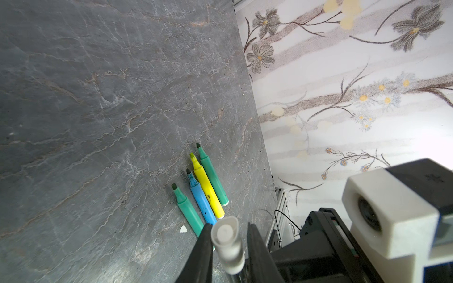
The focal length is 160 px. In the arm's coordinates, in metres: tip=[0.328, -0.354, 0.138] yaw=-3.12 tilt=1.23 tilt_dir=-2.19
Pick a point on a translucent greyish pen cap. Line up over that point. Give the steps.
Translucent greyish pen cap: at (225, 238)
Spot straight below the gripper: (117, 223)
Offset right in the picture ≈ -0.013 m (as if seen from straight overhead; perspective puts the point's pixel right of the landing spot)
Offset up in the picture ≈ -0.002 m
Picture right, in the arm's axes = (cos(yaw), sin(yaw)) = (cos(-3.12), sin(-3.12)) = (-1.000, -0.022)
Picture up, in the arm's axes = (-sin(yaw), cos(yaw)) = (0.022, -1.000)
Move = offset right × picture right + offset up × picture up = -0.013 × (-1.000, -0.022) + (-0.002) × (0.022, -1.000) = (0.013, 0.002) m
New position = tip + move = (0.328, -0.354) + (0.013, 0.002) = (0.341, -0.352) m
Length of the move = √(0.013² + 0.002²) = 0.013 m
Lined up before moving (within 0.02 m)? 0.013 < 0.02, so yes
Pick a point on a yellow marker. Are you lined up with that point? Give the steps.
Yellow marker: at (208, 190)
Spot straight below the gripper: (117, 223)
Offset right in the picture ≈ 0.119 m
Offset up in the picture ≈ 0.038 m
Picture right, in the arm's axes = (cos(yaw), sin(yaw)) = (cos(-3.12), sin(-3.12)) = (-1.000, -0.022)
Picture up, in the arm's axes = (-sin(yaw), cos(yaw)) = (0.022, -1.000)
Move = offset right × picture right + offset up × picture up = 0.119 × (-1.000, -0.022) + 0.038 × (0.022, -1.000) = (-0.118, -0.041) m
New position = tip + move = (0.328, -0.354) + (-0.118, -0.041) = (0.210, -0.395) m
Length of the move = √((-0.118)² + (-0.041)²) = 0.125 m
Lined up (within 0.02 m)? 0.125 ≥ 0.02, so no
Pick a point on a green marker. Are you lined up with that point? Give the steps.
Green marker: at (205, 159)
Spot straight below the gripper: (117, 223)
Offset right in the picture ≈ 0.106 m
Offset up in the picture ≈ 0.082 m
Picture right, in the arm's axes = (cos(yaw), sin(yaw)) = (cos(-3.12), sin(-3.12)) = (-1.000, -0.022)
Picture up, in the arm's axes = (-sin(yaw), cos(yaw)) = (0.022, -1.000)
Move = offset right × picture right + offset up × picture up = 0.106 × (-1.000, -0.022) + 0.082 × (0.022, -1.000) = (-0.104, -0.084) m
New position = tip + move = (0.328, -0.354) + (-0.104, -0.084) = (0.224, -0.438) m
Length of the move = √((-0.104)² + (-0.084)²) = 0.134 m
Lined up (within 0.02 m)? 0.134 ≥ 0.02, so no
